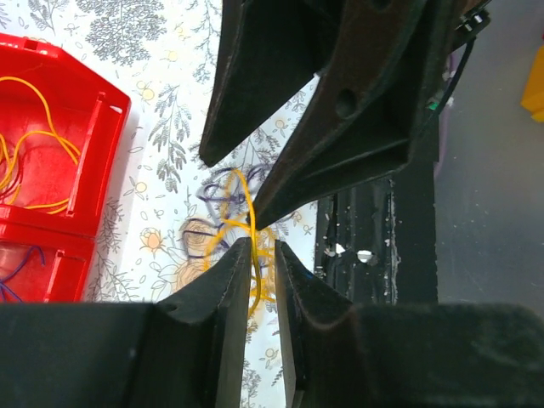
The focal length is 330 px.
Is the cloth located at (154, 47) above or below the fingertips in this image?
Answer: above
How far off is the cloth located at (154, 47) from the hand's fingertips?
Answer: 265 mm
